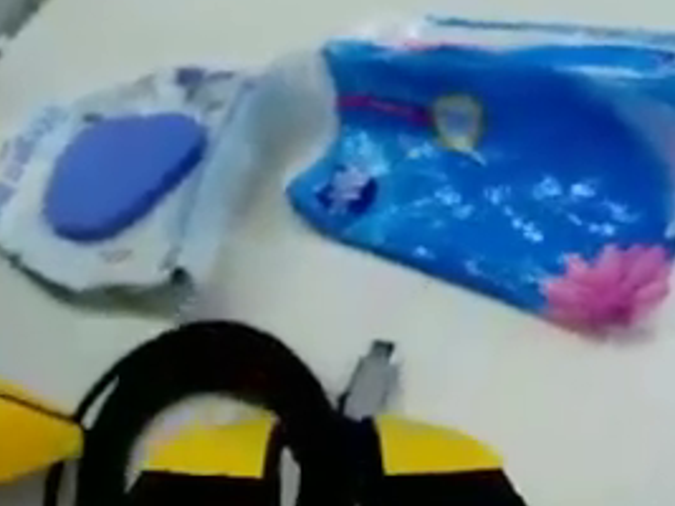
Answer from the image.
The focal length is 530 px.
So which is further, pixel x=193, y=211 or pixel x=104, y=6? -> pixel x=104, y=6
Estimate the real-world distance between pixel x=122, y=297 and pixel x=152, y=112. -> 10.8 cm
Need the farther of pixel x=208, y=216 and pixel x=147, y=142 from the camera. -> pixel x=147, y=142
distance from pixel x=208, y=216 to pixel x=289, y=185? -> 3.1 cm
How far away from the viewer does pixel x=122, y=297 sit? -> 20.7 cm
